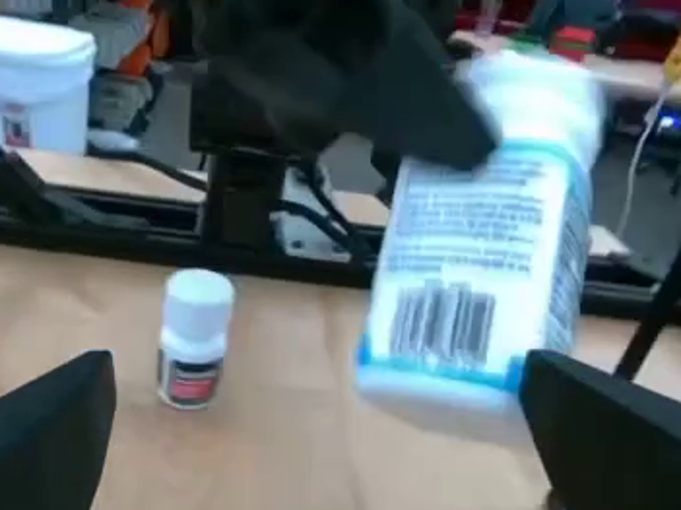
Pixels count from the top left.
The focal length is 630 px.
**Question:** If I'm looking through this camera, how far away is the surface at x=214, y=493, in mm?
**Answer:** roughly 275 mm

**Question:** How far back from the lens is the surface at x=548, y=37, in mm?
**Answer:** roughly 2529 mm

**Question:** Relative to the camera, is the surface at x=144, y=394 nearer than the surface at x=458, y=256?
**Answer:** no

